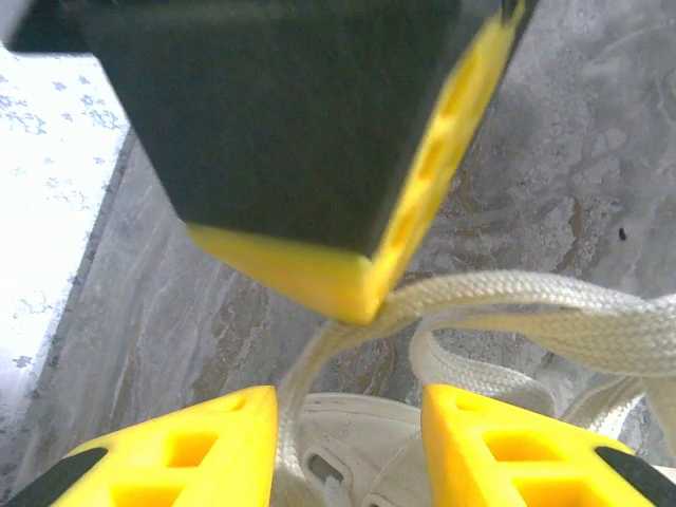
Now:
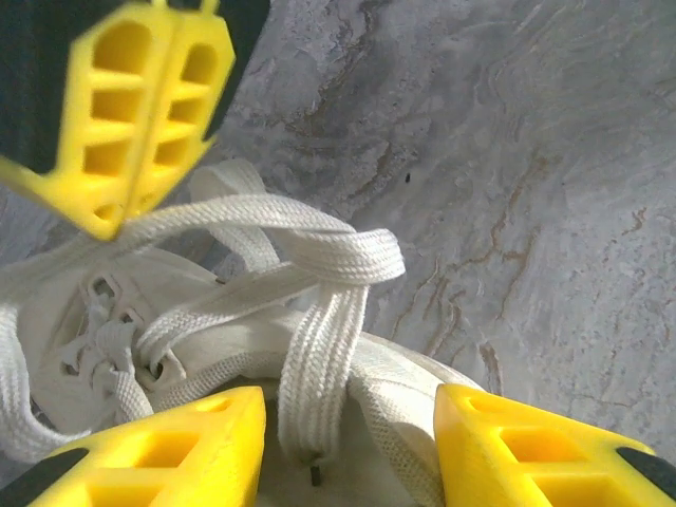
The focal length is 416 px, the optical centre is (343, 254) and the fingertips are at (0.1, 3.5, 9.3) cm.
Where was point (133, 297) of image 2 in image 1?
[372, 479]
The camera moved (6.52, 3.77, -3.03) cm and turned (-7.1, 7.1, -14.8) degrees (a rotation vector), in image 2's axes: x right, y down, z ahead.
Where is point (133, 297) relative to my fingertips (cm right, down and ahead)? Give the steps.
Match in image 1: (372, 479)
Lens distortion: small
Without the rotation = (372, 479) rotated by (7.1, -7.1, 14.8) degrees = (272, 412)
Disparity in x = 272 - 133 = 139 px
Pixels from centre = 272 - 343 = -71 px
Depth = (focal length × move right - pixels from centre × move ahead) / disparity = (416 × 6.52 - (-71) × (-3.03)) / 139 = (2712.32 - 215.13) / 139 = 2497.19 / 139 = 18.0 cm
Right of the camera = (x - centre x) × depth / focal length = (133 - 343) × 18.0 / 416 = -9.1 cm
Down from the camera = (y - centre y) × depth / focal length = (297 - 254) × 18.0 / 416 = 1.9 cm
Offset = (right, down, depth) - fingertips = (-9.1, 1.9, 18.0) - (0.1, 3.5, 9.3) = (-9.2, -1.6, 8.7) cm
If I closed now, would that point be between the fingertips? no
